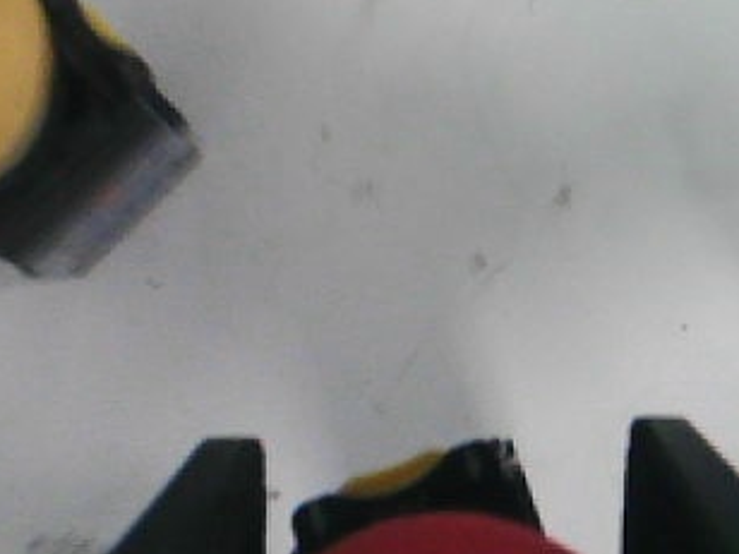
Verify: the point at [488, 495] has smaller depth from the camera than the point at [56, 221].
yes
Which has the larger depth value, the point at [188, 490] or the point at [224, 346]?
point at [224, 346]
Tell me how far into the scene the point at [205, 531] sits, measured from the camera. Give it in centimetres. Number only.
8.9
